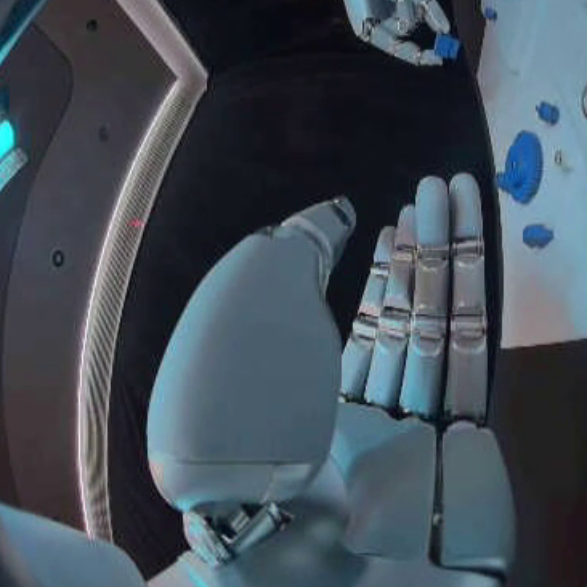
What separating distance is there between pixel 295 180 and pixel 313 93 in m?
0.448

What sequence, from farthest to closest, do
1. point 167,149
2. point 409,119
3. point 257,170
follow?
point 167,149, point 257,170, point 409,119

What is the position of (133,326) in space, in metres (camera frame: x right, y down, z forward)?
(-0.888, 0.156, 1.039)

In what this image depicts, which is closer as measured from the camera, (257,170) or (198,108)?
(257,170)

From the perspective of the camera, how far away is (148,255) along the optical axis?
3.665ft

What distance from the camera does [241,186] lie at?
912 mm

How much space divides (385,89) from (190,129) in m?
1.306

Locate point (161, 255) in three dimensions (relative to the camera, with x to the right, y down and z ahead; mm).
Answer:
(-715, -150, 1057)

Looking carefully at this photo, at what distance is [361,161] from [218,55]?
155.5 cm

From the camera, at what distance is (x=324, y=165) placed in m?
0.760

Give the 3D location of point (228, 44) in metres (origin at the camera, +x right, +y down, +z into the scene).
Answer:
(-0.563, -1.512, 1.210)

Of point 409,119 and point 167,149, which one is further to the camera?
point 167,149

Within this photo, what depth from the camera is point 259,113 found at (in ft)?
3.313

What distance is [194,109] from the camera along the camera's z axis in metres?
1.369

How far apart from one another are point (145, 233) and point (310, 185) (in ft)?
3.587

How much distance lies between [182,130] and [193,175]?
1.828 ft

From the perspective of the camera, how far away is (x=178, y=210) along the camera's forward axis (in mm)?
1079

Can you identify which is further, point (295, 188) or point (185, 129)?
point (185, 129)

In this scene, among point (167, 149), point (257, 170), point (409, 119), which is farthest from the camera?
point (167, 149)

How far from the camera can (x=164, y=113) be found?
1239 millimetres

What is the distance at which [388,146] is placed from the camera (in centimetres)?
66.7

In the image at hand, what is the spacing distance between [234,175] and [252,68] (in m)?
0.856

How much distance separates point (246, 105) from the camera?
1.082 meters
